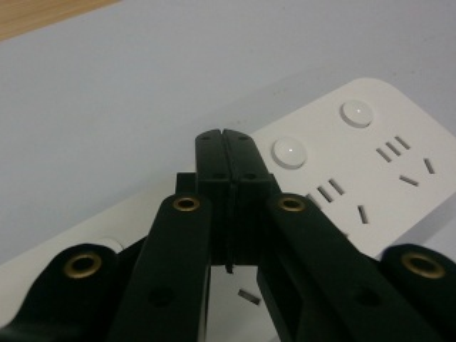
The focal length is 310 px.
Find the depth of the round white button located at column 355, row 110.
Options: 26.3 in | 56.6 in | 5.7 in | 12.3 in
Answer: 5.7 in
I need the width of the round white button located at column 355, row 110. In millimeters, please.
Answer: 15 mm
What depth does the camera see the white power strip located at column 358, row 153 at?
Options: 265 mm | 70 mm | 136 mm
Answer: 136 mm
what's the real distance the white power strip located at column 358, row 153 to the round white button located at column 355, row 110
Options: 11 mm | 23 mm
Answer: 23 mm
